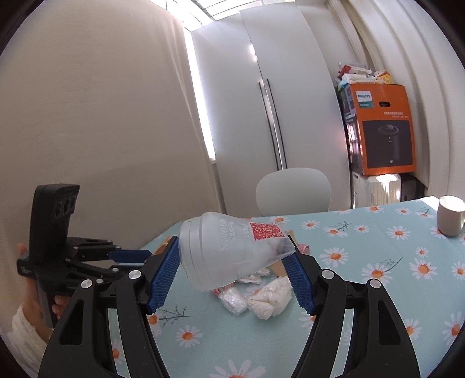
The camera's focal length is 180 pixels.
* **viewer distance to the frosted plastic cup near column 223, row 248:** 102 millimetres
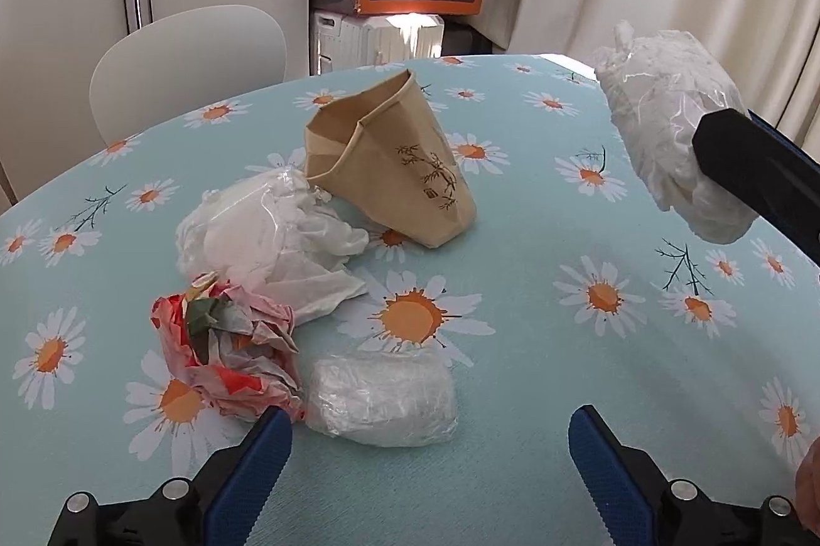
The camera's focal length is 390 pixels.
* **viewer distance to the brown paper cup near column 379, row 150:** 164 millimetres
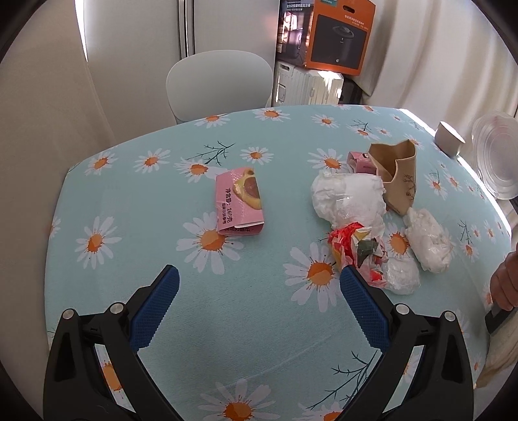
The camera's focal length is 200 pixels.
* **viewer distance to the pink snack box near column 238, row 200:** 174 millimetres
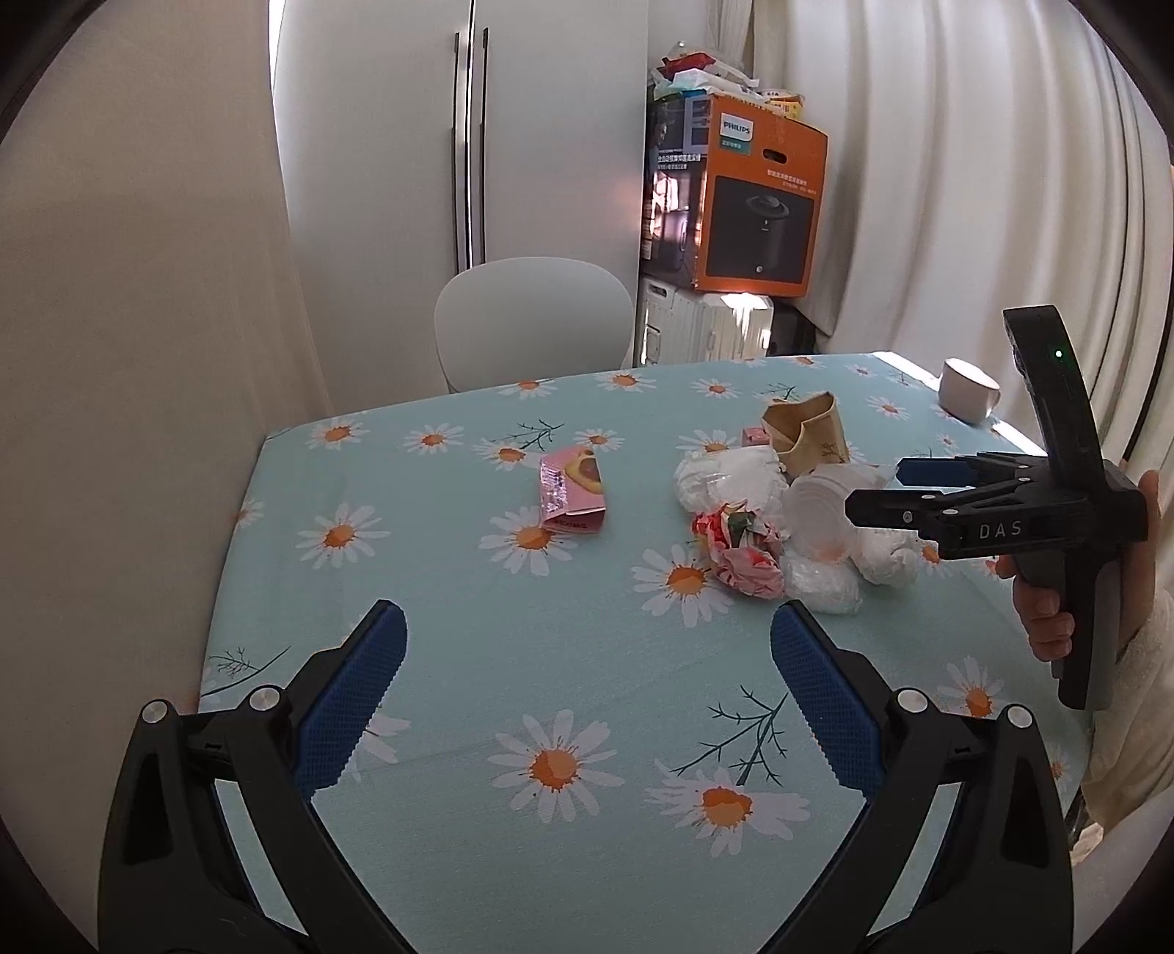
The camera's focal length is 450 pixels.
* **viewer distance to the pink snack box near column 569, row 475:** 302 millimetres
